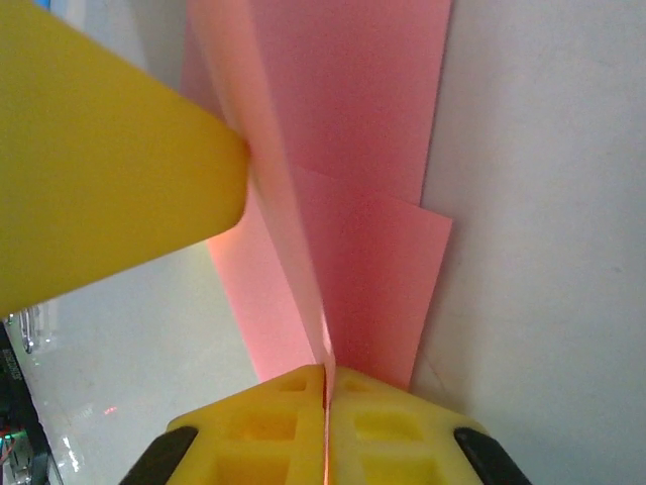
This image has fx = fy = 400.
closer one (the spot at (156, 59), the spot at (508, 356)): spot at (508, 356)
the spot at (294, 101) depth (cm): 10
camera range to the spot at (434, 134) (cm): 8
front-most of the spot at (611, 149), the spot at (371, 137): spot at (611, 149)
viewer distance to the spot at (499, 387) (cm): 7
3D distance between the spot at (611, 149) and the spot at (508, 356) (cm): 4
